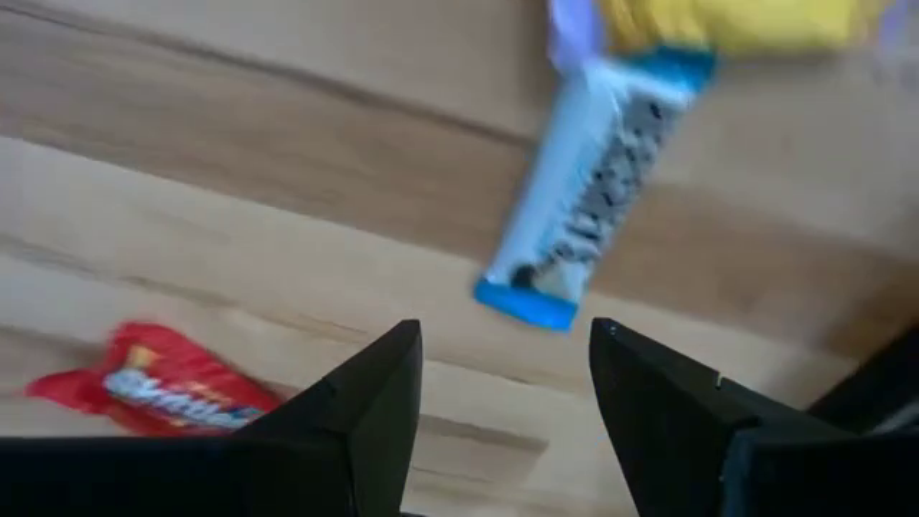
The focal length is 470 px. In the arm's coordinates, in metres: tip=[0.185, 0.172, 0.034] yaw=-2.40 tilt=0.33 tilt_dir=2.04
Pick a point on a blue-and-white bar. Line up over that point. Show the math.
Blue-and-white bar: pixel (596, 201)
Going straight down, the gripper lands at: (516, 244)
Offset right in the picture ≈ 0.021 m
Offset up in the picture ≈ 0.015 m
Picture right, in the arm's axes = (cos(yaw), sin(yaw)) = (cos(-2.40), sin(-2.40)) = (-0.737, -0.675)
Picture up, in the arm's axes = (-sin(yaw), cos(yaw)) = (0.675, -0.737)
Move = offset right × picture right + offset up × picture up = 0.021 × (-0.737, -0.675) + 0.015 × (0.675, -0.737) = (-0.005, -0.025) m
New position = tip + move = (0.185, 0.172) + (-0.005, -0.025) = (0.180, 0.147) m
Length of the move = √((-0.005)² + (-0.025)²) = 0.025 m
Lined up before moving (within 0.02 m)? 0.025 ≥ 0.02, so no
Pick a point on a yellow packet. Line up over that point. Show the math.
Yellow packet: pixel (733, 22)
Going straight down, the gripper lands at: (516, 244)
Offset right in the picture ≈ 0.041 m
Offset up in the picture ≈ 0.061 m
Picture right, in the arm's axes = (cos(yaw), sin(yaw)) = (cos(-2.40), sin(-2.40)) = (-0.737, -0.675)
Picture up, in the arm's axes = (-sin(yaw), cos(yaw)) = (0.675, -0.737)
Move = offset right × picture right + offset up × picture up = 0.041 × (-0.737, -0.675) + 0.061 × (0.675, -0.737) = (0.011, -0.073) m
New position = tip + move = (0.185, 0.172) + (0.011, -0.073) = (0.196, 0.099) m
Length of the move = √(0.011² + (-0.073)²) = 0.074 m
Lined up before moving (within 0.02 m)? 0.074 ≥ 0.02, so no
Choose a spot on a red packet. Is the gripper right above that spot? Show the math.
Red packet: pixel (158, 388)
Going straight down, the gripper lands at: (516, 244)
Offset right in the picture ≈ -0.134 m
Offset up in the picture ≈ -0.067 m
Picture right, in the arm's axes = (cos(yaw), sin(yaw)) = (cos(-2.40), sin(-2.40)) = (-0.737, -0.675)
Picture up, in the arm's axes = (-sin(yaw), cos(yaw)) = (0.675, -0.737)
Move = offset right × picture right + offset up × picture up = -0.134 × (-0.737, -0.675) + (-0.067) × (0.675, -0.737) = (0.054, 0.140) m
New position = tip + move = (0.185, 0.172) + (0.054, 0.140) = (0.239, 0.312) m
Length of the move = √(0.054² + 0.140²) = 0.150 m
Lined up (within 0.02 m)? 0.150 ≥ 0.02, so no
